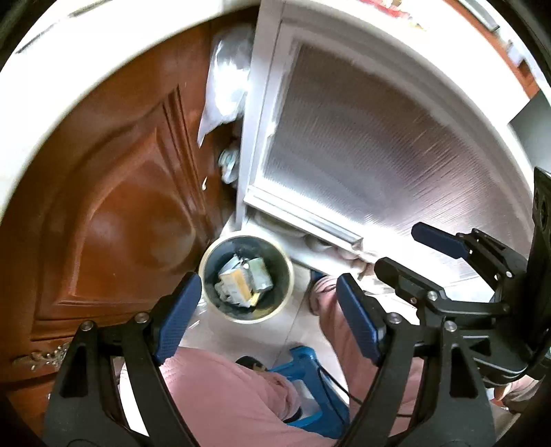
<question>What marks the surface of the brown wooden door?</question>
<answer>It has a raised panel with carved, curved molding.</answer>
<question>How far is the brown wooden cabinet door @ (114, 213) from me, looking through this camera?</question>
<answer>Somewhere near 15.5 cm.</answer>
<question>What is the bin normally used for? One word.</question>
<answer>Trash</answer>
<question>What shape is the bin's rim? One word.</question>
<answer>Round</answer>
